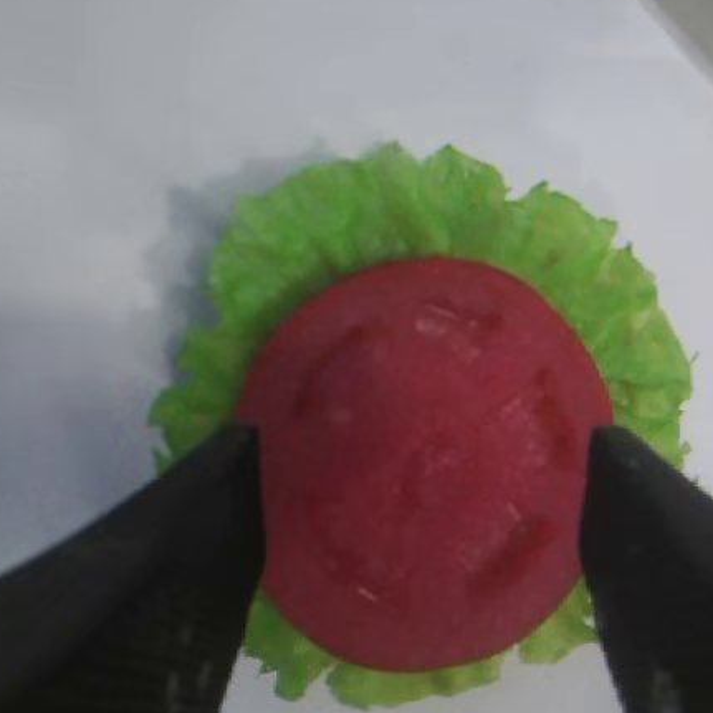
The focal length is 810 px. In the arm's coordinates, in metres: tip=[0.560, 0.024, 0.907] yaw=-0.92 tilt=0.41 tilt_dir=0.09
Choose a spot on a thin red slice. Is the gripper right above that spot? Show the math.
Thin red slice: pixel (422, 402)
Spot straight below the gripper: (400, 459)
Gap right in the image ≈ 0.004 m
Gap up in the image ≈ 0.009 m
Image right, in the arm's axes = (cos(yaw), sin(yaw)) = (cos(-0.92), sin(-0.92)) = (0.606, -0.796)
Image up, in the arm's axes = (-sin(yaw), cos(yaw)) = (0.796, 0.606)
Move = gap right × image right + gap up × image up = 0.004 × (0.606, -0.796) + 0.009 × (0.796, 0.606) = (0.010, 0.002) m
Target = tip + move = (0.560, 0.024) + (0.010, 0.002) = (0.570, 0.026) m
Length of the move = √(0.010² + 0.002²) = 0.010 m
Lined up (within 0.02 m)? 0.010 < 0.02, so yes
